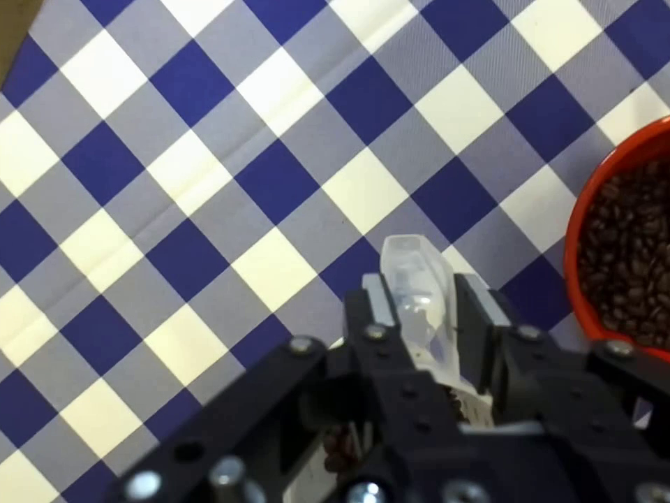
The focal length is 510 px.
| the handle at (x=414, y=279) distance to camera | 0.175 m |
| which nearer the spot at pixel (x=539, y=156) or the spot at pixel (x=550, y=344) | the spot at pixel (x=550, y=344) |
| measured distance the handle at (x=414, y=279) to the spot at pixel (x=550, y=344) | 0.056 m |
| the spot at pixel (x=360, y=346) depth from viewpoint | 0.123 m |
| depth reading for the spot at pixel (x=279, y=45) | 0.334 m |
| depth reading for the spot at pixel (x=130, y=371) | 0.353 m |
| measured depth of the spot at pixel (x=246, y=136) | 0.339 m |
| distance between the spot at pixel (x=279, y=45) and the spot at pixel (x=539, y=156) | 0.184 m |
